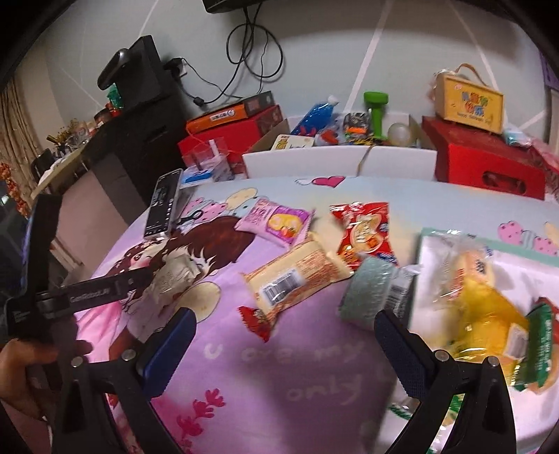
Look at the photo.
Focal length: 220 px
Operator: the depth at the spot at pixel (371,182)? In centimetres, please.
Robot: 32.7cm
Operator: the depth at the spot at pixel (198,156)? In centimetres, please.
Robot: 51.2cm
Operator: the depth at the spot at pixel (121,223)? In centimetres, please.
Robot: 76.1cm
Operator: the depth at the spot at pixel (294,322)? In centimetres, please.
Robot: 19.8cm
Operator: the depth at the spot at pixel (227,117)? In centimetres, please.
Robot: 51.8cm
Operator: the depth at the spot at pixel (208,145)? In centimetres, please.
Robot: 57.7cm
